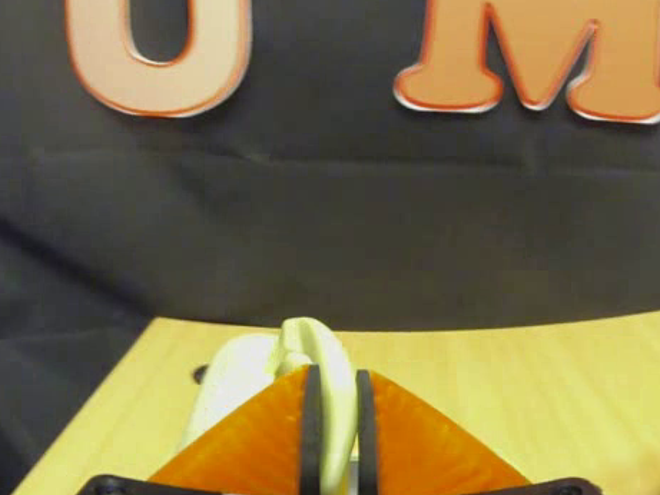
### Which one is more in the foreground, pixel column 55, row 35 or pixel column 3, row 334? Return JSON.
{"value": "pixel column 55, row 35"}

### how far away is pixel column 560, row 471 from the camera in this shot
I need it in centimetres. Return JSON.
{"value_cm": 42.6}

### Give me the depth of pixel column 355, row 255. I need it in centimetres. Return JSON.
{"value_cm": 64.7}

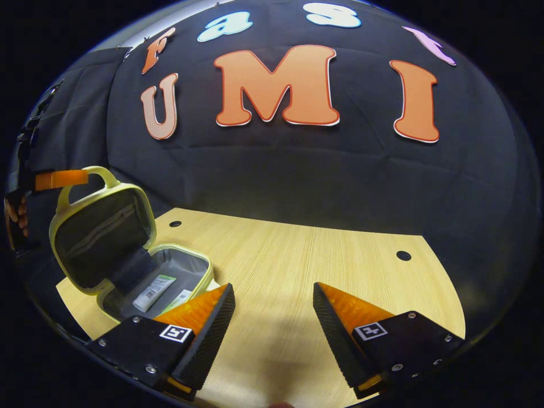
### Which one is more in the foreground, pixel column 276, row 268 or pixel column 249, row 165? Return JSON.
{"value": "pixel column 276, row 268"}

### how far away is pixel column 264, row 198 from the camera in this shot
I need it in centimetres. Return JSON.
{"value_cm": 61.9}

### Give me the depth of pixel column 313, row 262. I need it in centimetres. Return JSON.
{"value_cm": 46.0}

